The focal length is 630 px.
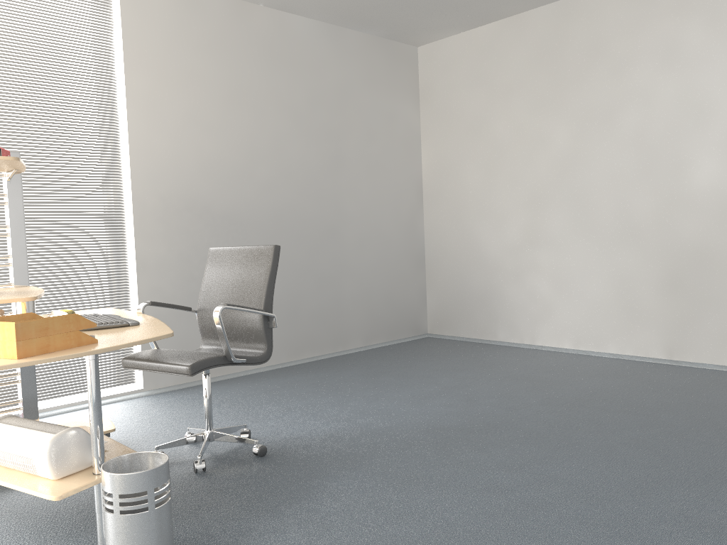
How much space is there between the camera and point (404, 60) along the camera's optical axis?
249 inches

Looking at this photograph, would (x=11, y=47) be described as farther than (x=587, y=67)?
No

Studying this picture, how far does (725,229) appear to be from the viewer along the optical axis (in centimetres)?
450

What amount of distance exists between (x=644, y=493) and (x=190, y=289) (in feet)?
11.1

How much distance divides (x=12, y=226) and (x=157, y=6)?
2.20 meters

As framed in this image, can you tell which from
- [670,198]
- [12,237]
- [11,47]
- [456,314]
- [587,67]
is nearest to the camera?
[12,237]

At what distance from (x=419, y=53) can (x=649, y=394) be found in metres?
4.09

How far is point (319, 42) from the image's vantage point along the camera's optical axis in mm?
5564

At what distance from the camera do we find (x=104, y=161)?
436cm

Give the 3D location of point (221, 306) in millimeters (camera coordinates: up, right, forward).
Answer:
(-154, -649, 2883)

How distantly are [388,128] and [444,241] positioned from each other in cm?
126

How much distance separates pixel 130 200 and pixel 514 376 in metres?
3.04

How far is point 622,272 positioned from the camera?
5069 millimetres

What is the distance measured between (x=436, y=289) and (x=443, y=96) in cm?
193

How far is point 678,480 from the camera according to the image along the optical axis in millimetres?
2625

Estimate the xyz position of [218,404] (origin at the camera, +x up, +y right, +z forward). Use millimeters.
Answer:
(-875, -964, 4181)

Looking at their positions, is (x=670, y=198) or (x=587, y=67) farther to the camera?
(x=587, y=67)

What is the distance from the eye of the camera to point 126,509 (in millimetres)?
1948

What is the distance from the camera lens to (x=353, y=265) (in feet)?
19.3

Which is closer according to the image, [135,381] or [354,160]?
[135,381]

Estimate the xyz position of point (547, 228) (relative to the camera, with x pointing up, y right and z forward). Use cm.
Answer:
(38, 162, 553)

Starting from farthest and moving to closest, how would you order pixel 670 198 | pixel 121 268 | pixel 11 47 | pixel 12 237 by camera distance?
pixel 670 198
pixel 121 268
pixel 11 47
pixel 12 237

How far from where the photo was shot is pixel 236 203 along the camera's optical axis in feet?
16.4
